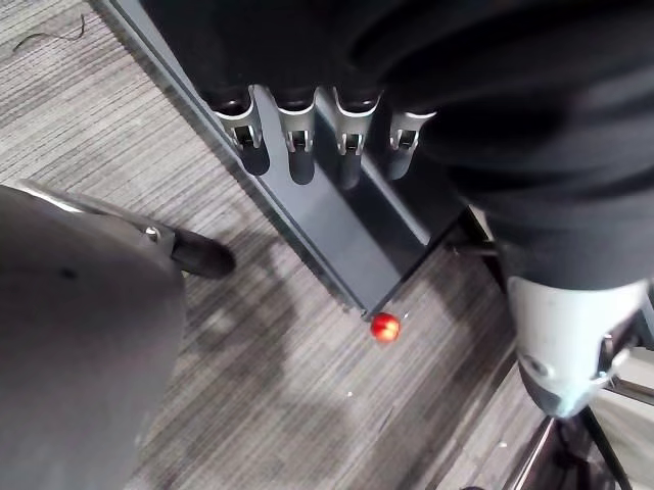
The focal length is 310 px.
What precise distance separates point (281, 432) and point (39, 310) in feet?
1.986

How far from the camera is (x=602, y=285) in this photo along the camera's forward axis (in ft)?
0.296

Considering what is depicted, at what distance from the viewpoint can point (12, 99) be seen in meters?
0.452

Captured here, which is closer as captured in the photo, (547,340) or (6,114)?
(547,340)

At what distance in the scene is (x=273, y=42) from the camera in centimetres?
7.0

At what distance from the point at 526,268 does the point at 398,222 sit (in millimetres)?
489

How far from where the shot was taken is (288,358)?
2.112 feet

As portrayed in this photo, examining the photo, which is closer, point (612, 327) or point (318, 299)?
point (612, 327)

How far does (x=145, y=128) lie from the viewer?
0.536 meters

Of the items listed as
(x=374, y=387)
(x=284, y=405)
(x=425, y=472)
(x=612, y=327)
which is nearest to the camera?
(x=612, y=327)

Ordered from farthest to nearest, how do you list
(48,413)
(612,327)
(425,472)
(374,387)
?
(425,472)
(374,387)
(48,413)
(612,327)

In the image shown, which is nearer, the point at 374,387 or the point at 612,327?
the point at 612,327

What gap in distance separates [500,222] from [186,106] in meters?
0.630

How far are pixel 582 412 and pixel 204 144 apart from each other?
138.5cm

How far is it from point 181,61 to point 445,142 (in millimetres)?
71

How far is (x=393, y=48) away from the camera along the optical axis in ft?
0.196

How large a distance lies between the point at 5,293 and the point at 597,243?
0.205m

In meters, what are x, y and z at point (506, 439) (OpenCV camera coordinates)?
(0.495, 0.543, 0.905)

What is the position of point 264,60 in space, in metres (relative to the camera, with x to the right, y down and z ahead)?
(-0.017, -0.046, 0.075)

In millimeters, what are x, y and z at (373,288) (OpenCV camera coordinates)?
(67, 63, 556)

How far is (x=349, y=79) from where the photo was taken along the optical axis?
0.078 metres

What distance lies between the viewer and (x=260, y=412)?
2.031 ft

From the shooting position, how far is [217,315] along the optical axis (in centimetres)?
58.8
